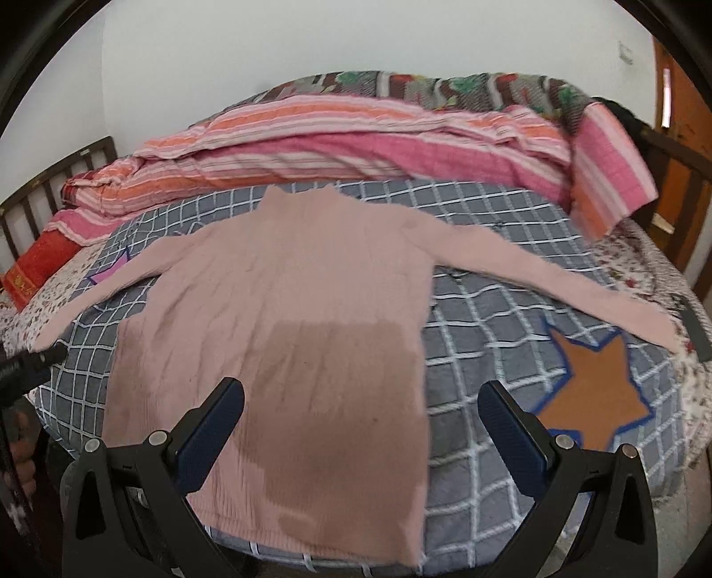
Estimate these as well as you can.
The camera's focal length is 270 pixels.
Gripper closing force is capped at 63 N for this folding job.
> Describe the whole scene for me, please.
A pink long-sleeved top is spread out on a bed with its sleeves stretched to either side. Striped pink and orange bedding is bunched up behind it, against a pale wall. Two dark gripper fingers reach in from the bottom of the view.
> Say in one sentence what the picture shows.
A wide-angle gripper view of a garment laid flat on a bed, with rumpled blankets piled at the far side.
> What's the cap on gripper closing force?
63 N
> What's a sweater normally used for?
It's worn on the upper body to keep warm.
> Estimate the extra distance from the camera to the pale pink long-sleeved sweater seen at x=285, y=285 compared with pixel x=268, y=454. In cm, please. Just the number.
11.7
